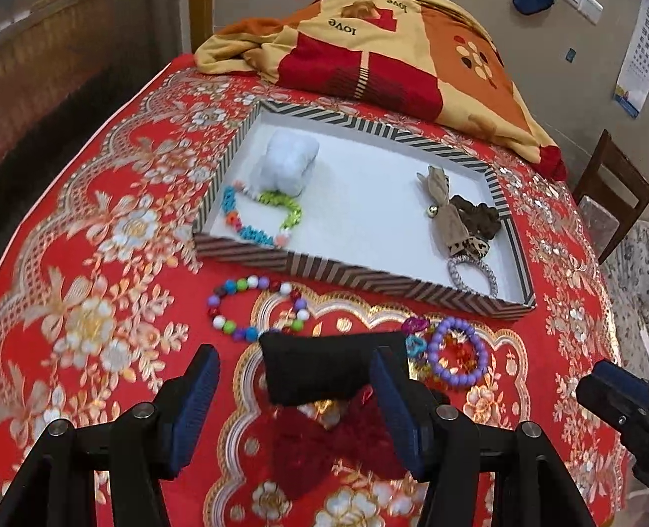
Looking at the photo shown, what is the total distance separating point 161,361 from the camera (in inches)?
7.81

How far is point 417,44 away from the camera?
1.563 feet

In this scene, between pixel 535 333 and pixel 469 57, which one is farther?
pixel 469 57

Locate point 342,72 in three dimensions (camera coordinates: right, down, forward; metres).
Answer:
(0.035, -0.305, 0.423)

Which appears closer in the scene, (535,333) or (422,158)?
(535,333)

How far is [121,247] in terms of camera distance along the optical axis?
240mm

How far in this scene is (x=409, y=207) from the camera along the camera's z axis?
0.336 m

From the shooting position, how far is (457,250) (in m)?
0.296

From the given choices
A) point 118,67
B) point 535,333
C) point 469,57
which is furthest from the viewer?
point 469,57

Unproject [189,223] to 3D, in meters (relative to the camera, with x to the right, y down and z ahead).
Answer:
(-0.127, -0.039, 0.269)

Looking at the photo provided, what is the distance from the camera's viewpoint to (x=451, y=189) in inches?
14.76

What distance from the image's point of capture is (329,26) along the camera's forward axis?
0.446m

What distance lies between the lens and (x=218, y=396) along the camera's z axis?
196 millimetres

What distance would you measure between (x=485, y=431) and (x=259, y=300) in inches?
7.86

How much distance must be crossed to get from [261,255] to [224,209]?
0.249ft

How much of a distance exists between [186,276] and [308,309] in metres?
0.106

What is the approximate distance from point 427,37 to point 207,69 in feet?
1.509

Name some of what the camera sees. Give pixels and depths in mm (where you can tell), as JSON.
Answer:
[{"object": "white fluffy roll", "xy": [288, 165], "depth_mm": 273}, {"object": "turquoise-and-green bead bracelet", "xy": [265, 218]}, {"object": "dark red scrunchie", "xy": [322, 447], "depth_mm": 176}, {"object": "black velvet roll", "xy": [329, 367], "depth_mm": 186}, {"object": "multicolour bead bracelet", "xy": [255, 308]}, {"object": "striped tray", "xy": [401, 282], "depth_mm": 244}]
